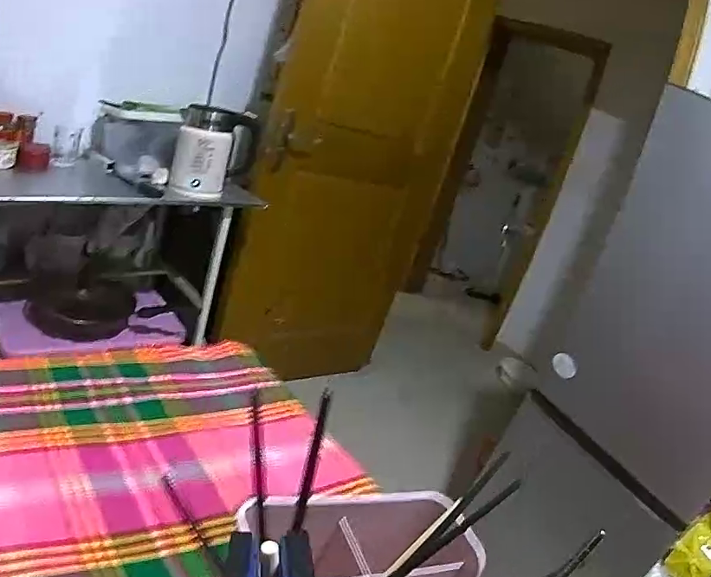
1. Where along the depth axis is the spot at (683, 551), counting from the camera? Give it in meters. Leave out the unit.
0.998
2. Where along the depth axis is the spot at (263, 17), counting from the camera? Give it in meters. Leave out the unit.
1.657
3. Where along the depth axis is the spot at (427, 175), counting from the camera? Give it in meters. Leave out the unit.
2.018
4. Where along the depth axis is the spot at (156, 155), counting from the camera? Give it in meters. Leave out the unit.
1.396
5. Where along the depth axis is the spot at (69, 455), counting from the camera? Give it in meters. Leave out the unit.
0.413
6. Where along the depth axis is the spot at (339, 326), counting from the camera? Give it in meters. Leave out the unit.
2.067
